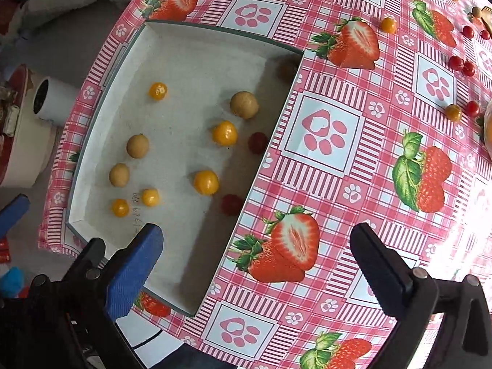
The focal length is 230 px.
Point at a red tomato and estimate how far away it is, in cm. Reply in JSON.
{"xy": [231, 205], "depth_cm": 20.6}
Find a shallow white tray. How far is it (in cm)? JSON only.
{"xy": [203, 65], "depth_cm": 23.9}
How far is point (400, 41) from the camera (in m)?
0.215
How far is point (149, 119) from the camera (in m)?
0.240
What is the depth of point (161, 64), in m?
0.247
